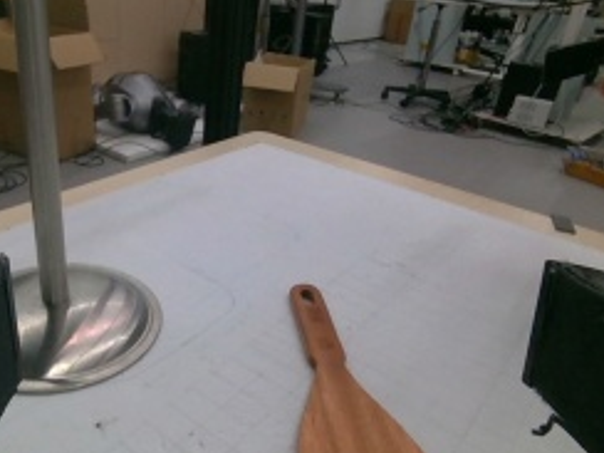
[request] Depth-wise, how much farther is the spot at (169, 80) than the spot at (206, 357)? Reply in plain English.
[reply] 316.1cm behind.
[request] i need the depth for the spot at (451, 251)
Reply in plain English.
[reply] Around 55.3cm.
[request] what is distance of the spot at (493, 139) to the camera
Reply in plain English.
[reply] It's 353.3cm away.
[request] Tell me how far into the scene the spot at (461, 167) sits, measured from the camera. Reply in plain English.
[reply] Estimated at 297.4cm.
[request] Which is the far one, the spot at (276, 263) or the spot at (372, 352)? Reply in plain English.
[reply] Farther: the spot at (276, 263)
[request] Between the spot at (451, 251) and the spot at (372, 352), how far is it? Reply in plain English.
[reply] Estimated: 20.3cm.
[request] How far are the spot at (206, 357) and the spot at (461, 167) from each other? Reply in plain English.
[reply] About 279.4cm, straight-line.
